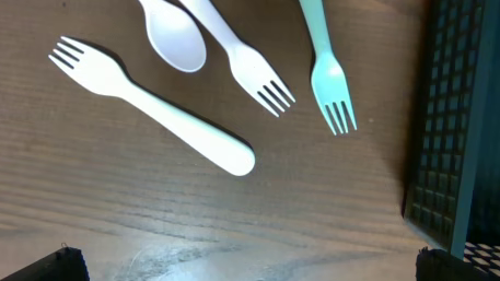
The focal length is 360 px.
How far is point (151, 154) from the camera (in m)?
0.250
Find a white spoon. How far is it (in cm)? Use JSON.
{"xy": [175, 37], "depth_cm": 24.8}
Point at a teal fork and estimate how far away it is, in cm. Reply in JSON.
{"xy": [328, 82], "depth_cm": 25.7}
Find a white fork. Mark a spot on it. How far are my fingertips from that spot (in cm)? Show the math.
Where the fingertips would meet: pixel (243, 268), depth ~ 9.5 cm
White fork: pixel (88, 66), depth ~ 24.4 cm
Forward = object depth - fingertip depth = 24.4 - 9.5 = 14.9 cm
Right of the fingertips ~ -10.9 cm
Down from the fingertips ~ -8.6 cm
Total distance = sqrt(forward**2 + right**2 + down**2) = sqrt(14.9**2 + (-10.9)**2 + (-8.6)**2) = 20.4 cm
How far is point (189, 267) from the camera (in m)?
0.254
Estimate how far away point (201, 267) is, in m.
0.255
